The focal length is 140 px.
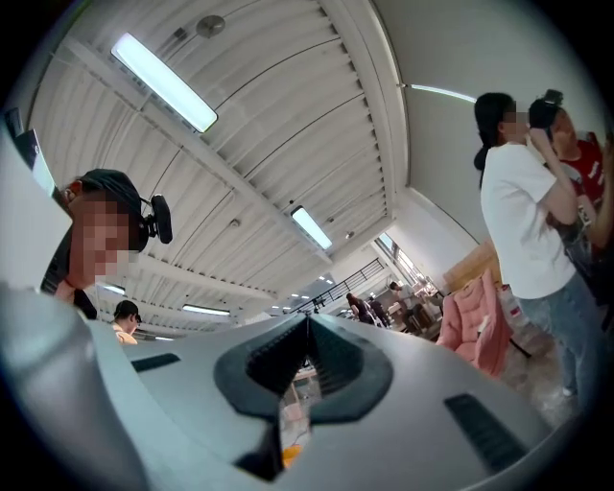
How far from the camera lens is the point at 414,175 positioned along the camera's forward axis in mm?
1927

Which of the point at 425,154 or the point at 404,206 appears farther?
the point at 404,206

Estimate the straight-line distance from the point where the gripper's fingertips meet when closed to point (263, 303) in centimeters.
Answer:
432.6

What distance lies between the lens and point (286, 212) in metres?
2.095

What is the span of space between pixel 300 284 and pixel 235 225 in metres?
2.321

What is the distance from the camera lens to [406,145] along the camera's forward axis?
5.245 feet

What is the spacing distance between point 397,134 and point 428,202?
122.0 cm

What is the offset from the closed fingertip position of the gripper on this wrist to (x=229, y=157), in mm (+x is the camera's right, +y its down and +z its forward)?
(-806, -938, 1186)

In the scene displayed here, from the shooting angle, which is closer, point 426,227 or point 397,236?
point 426,227

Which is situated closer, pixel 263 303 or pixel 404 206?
pixel 404 206

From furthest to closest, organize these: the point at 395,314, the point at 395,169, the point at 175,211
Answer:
the point at 395,314 > the point at 395,169 > the point at 175,211

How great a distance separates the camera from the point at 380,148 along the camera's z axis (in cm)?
182.6

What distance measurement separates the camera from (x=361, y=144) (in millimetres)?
1743

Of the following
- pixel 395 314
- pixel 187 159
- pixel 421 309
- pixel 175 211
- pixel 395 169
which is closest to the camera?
pixel 187 159

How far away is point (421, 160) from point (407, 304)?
2.787 m

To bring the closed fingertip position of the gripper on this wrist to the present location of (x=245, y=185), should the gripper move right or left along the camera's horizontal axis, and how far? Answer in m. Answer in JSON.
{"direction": "left", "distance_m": 0.661}

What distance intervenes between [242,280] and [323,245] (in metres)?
1.848

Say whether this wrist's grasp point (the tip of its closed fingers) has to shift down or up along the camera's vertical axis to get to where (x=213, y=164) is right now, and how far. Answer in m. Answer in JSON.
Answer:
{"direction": "up", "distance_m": 0.787}

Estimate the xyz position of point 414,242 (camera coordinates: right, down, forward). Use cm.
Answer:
(245.2, -0.8, 290.7)

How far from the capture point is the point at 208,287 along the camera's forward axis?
7.835ft

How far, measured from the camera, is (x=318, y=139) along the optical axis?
59.51 inches

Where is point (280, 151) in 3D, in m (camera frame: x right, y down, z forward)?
(-0.303, -1.012, 1.464)

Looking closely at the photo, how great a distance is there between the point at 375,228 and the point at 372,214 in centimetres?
45.7

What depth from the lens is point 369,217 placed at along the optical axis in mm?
3062

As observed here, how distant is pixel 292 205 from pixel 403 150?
1833 mm

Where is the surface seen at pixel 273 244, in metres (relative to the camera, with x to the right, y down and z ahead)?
(-0.584, 0.027, 2.475)

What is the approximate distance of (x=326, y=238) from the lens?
2397 millimetres
